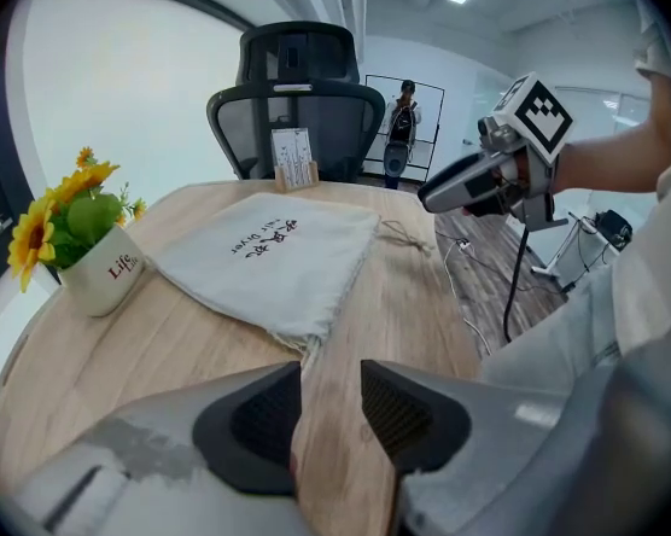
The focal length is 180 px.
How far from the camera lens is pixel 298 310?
0.146 meters

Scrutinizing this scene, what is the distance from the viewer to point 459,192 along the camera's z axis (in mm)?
165

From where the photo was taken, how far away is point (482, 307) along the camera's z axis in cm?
104.5

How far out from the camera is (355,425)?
0.338 feet

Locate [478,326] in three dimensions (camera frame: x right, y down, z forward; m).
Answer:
(0.885, 0.360, 0.939)

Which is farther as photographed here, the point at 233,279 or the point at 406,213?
the point at 406,213

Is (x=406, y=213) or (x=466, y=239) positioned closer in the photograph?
(x=406, y=213)

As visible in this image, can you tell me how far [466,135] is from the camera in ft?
6.964

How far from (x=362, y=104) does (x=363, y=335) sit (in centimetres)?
57.5

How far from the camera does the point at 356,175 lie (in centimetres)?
62.2

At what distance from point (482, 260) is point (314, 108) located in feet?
5.768

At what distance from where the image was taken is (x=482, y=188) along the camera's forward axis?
5.91 inches

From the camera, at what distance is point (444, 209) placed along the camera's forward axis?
0.186m

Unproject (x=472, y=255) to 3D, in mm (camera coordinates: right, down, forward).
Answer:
(1261, -117, 1463)

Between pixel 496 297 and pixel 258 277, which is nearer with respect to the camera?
pixel 258 277

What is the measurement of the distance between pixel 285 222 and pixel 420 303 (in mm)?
226

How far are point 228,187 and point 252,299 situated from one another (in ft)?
1.472
